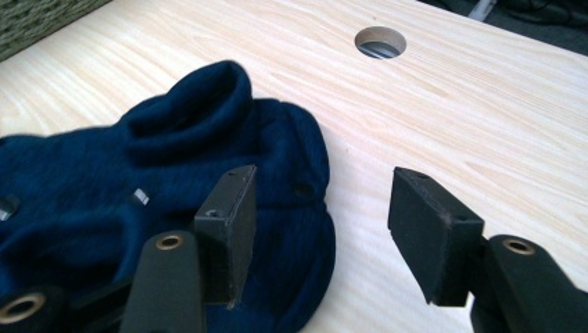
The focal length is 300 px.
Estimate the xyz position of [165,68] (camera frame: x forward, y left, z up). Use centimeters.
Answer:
(28.6, 12.2, 9.3)

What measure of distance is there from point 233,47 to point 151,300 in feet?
0.938

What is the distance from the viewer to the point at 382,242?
7.69 inches

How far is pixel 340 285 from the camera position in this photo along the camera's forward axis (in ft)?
0.602

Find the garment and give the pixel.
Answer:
(103, 194)

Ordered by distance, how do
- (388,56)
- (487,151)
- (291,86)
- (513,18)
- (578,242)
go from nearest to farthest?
(578,242)
(487,151)
(291,86)
(388,56)
(513,18)

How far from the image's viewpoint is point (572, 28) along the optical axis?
1435mm

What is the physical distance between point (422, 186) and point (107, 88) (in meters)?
0.293

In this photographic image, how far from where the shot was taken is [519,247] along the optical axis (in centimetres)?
6.7

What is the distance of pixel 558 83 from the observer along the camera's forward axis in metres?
0.260

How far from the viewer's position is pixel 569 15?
148.2 cm

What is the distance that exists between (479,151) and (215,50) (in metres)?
0.251

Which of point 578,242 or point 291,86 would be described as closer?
point 578,242

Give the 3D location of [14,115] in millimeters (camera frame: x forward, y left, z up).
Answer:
(265, 246, 44)

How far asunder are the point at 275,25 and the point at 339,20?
67 mm

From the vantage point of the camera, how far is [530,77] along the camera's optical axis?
0.872 ft

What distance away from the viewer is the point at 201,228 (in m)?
0.072

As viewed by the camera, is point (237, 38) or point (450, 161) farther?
point (237, 38)
